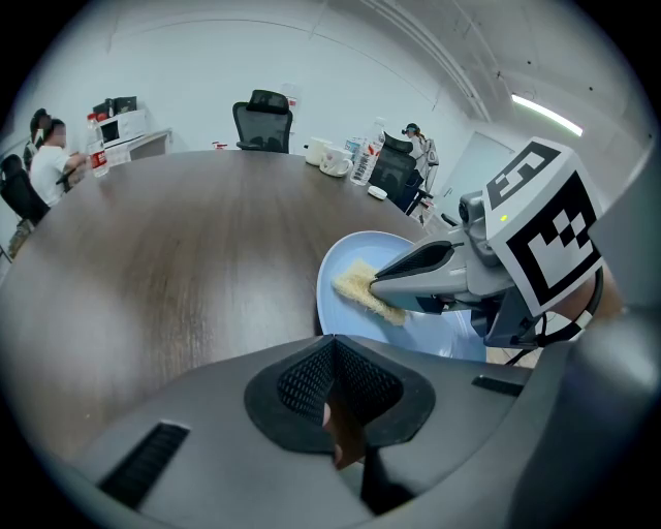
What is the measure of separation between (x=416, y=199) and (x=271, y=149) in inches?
56.85

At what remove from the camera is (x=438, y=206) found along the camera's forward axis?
3526 mm

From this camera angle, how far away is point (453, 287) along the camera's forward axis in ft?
0.30

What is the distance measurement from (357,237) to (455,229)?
12.6cm

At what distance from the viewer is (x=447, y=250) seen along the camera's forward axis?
12.9cm

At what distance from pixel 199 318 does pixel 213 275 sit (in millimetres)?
52

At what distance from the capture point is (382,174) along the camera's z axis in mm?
1520

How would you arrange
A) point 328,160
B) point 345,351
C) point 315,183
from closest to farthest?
point 345,351 < point 315,183 < point 328,160

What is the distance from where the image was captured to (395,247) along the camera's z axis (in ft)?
0.86

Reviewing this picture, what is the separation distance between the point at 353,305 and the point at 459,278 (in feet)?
0.37

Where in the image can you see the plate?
[346,263]

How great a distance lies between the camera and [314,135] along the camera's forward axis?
6.645 ft

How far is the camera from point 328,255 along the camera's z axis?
17.3cm

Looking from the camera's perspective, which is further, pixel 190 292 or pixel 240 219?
pixel 240 219

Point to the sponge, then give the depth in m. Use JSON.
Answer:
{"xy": [362, 284], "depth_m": 0.171}

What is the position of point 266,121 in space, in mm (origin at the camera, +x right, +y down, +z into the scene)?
(-566, -1208, 1023)

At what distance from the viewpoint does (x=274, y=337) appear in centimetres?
13.3

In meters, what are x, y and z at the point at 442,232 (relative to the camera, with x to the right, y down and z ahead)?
(0.118, -0.030, 0.147)

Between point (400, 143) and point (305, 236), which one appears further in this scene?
point (400, 143)
